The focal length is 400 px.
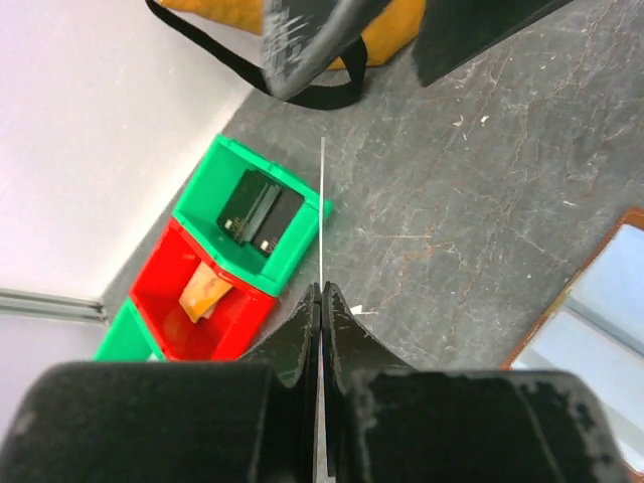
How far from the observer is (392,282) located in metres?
0.382

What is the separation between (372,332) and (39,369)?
0.553m

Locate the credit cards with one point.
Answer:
[321, 242]

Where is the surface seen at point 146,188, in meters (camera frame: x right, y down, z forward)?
(-0.306, -0.091, 0.662)

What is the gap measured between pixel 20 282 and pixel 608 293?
0.810m

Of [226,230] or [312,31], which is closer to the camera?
[312,31]

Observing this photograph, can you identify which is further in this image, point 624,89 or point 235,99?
point 235,99

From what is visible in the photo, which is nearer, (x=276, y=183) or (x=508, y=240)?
(x=508, y=240)

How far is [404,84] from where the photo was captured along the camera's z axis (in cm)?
43.9

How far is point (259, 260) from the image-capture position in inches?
18.95

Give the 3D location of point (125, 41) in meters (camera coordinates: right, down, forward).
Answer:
(-0.269, -0.266, 0.517)

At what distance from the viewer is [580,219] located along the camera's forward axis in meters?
0.302

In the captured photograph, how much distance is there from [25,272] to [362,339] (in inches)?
29.82

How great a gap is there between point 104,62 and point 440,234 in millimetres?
490

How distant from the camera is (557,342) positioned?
0.281 meters

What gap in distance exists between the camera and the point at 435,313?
0.350 metres

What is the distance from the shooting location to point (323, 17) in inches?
3.40

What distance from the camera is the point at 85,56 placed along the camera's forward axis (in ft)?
1.662
